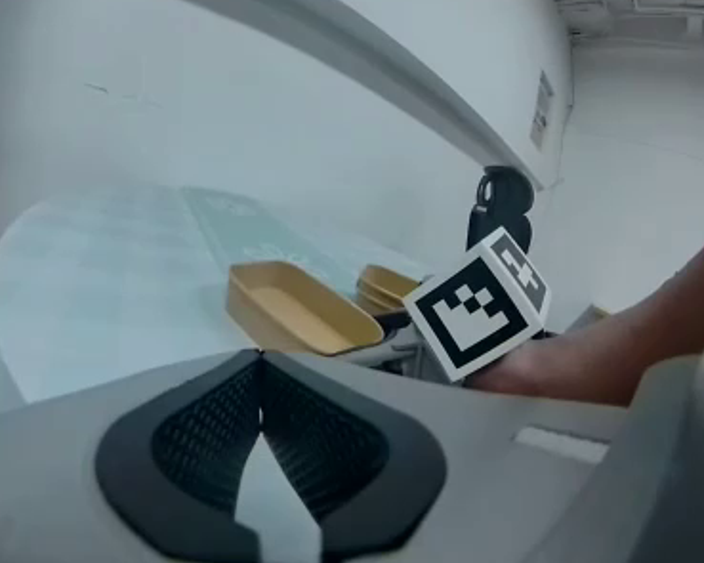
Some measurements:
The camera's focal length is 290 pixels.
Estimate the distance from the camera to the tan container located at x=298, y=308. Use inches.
14.8 inches
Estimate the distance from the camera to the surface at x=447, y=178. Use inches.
67.8 inches
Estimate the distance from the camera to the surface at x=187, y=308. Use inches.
11.0 inches
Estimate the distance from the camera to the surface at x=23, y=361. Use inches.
4.7 inches
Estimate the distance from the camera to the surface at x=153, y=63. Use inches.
21.0 inches
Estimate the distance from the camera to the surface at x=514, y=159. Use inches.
81.0 inches
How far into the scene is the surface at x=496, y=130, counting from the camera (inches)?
63.4 inches
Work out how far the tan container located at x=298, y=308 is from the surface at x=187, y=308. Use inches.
5.6 inches
